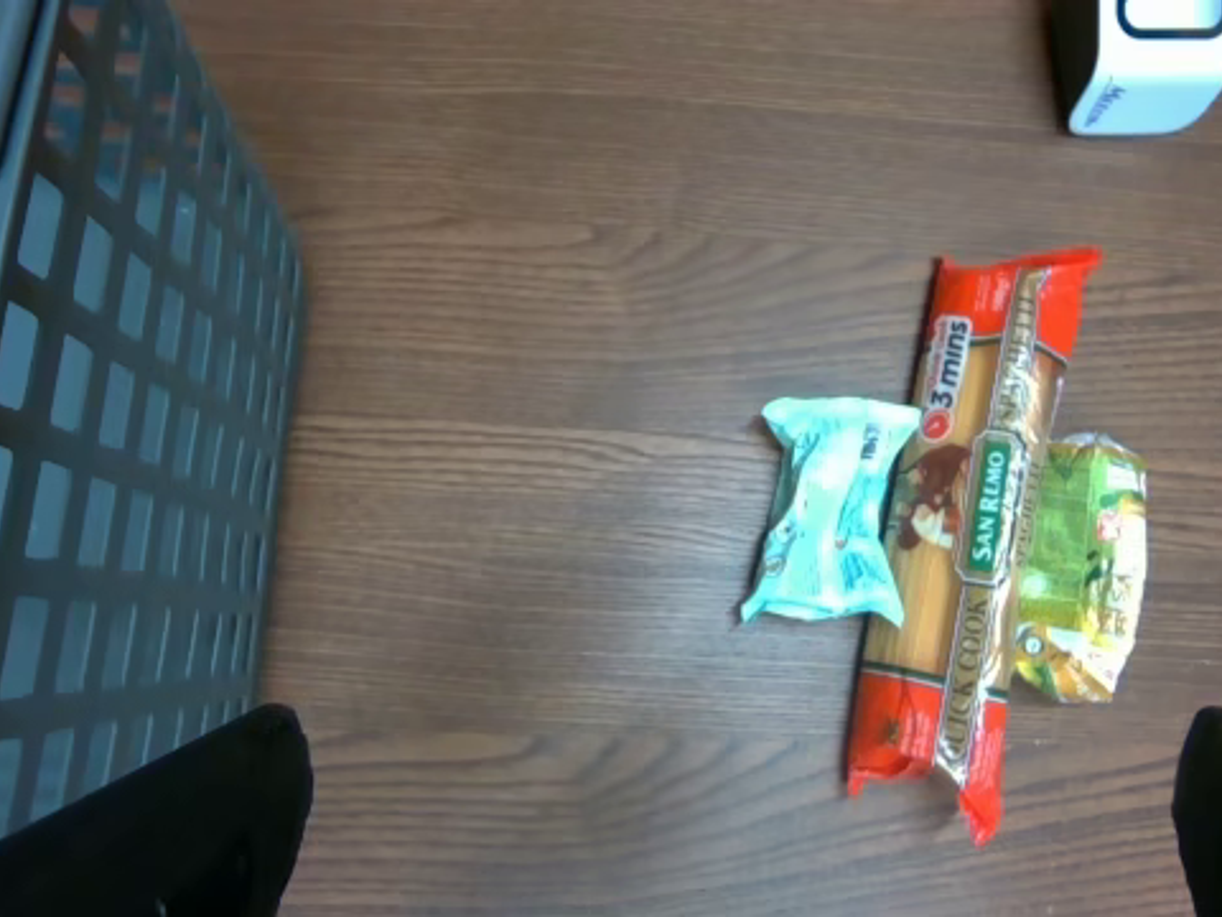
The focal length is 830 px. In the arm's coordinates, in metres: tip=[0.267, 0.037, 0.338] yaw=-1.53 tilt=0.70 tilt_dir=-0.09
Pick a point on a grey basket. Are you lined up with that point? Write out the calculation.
Grey basket: at (110, 314)
Where the gripper would land if it went straight down: (654, 678)
Error right in the image ≈ -0.179 m
Error up in the image ≈ 0.114 m
Image right, in the arm's axes = (cos(yaw), sin(yaw)) = (cos(-1.53), sin(-1.53)) = (0.041, -0.999)
Image up, in the arm's axes = (-sin(yaw), cos(yaw)) = (0.999, 0.041)
Move = error right × image right + error up × image up = -0.179 × (0.041, -0.999) + 0.114 × (0.999, 0.041) = (0.107, 0.183) m
Goal = tip + move = (0.267, 0.037) + (0.107, 0.183) = (0.374, 0.220) m
Length of the move = √(0.107² + 0.183²) = 0.212 m
Lined up (within 0.02 m)? 0.212 ≥ 0.02, so no
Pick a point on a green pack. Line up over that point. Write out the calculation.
Green pack: at (823, 564)
Where the gripper would land if it went straight down: (654, 678)
Error right in the image ≈ 0.082 m
Error up in the image ≈ 0.059 m
Image right, in the arm's axes = (cos(yaw), sin(yaw)) = (cos(-1.53), sin(-1.53)) = (0.041, -0.999)
Image up, in the arm's axes = (-sin(yaw), cos(yaw)) = (0.999, 0.041)
Move = error right × image right + error up × image up = 0.082 × (0.041, -0.999) + 0.059 × (0.999, 0.041) = (0.062, -0.079) m
Goal = tip + move = (0.267, 0.037) + (0.062, -0.079) = (0.329, -0.042) m
Length of the move = √(0.062² + (-0.079)²) = 0.100 m
Lined up before moving (within 0.02 m)? 0.100 ≥ 0.02, so no
